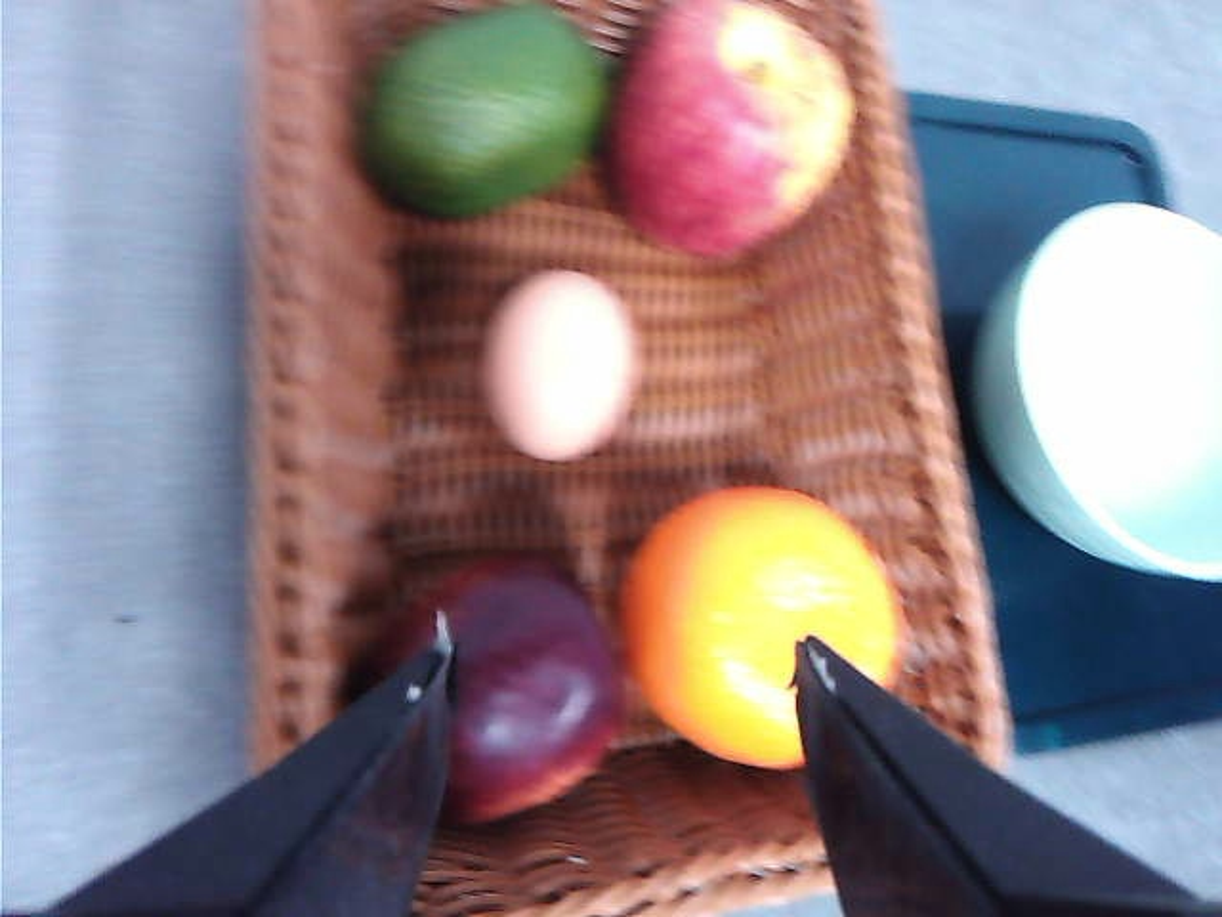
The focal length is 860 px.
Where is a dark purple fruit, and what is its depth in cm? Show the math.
Location: (526, 690)
Edge pixels: (463, 566), (558, 795)
Apparent size = √((558 − 463)² + (795 − 566)²) = 248 px
True size ≈ 6.1 cm
Depth = focal length × true size / apparent size = 860 × 6.1 / 248 = 21.2 cm
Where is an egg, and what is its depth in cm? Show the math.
Location: (558, 365)
Edge pixels: (562, 270), (562, 461)
Apparent size = 461 − 270 = 191 px
True size ≈ 5.9 cm
Depth = focal length × true size / apparent size = 860 × 5.9 / 191 = 26.6 cm
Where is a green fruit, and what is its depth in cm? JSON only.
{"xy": [461, 107], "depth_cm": 24.1}
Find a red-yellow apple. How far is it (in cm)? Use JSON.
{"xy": [730, 125], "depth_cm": 24.9}
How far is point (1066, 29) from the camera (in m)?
0.428
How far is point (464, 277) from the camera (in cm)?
28.5
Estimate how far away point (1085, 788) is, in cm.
33.0
